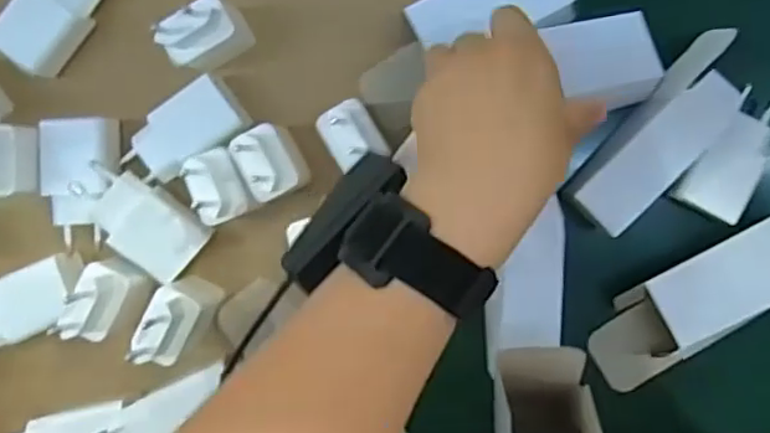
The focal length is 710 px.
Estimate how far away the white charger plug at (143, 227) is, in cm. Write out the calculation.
Endpoints: (102, 193), (192, 260)
Physical span ≈ 6.7 cm
Span in pixels = √((192 − 102)² + (260 − 193)²) = 112 px
Distance from the camera = focal length × physical span / span in pixels = 710 × 6.7 / 112 = 42.5 cm
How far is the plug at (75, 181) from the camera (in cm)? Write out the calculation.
Endpoints: (69, 117), (69, 246)
Physical span ≈ 7.6 cm
Span in pixels = 246 − 117 = 129 px
Distance from the camera = focal length × physical span / span in pixels = 710 × 7.6 / 129 = 41.8 cm
